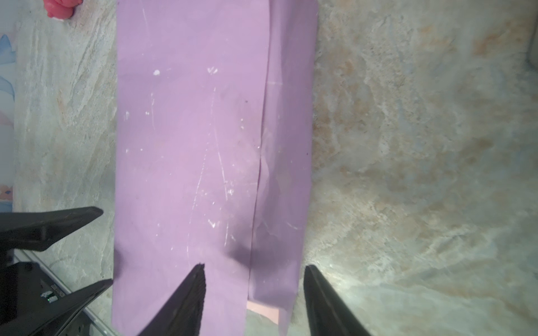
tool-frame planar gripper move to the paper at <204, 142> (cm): left by 3, up by 5
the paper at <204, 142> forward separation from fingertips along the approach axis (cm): 5
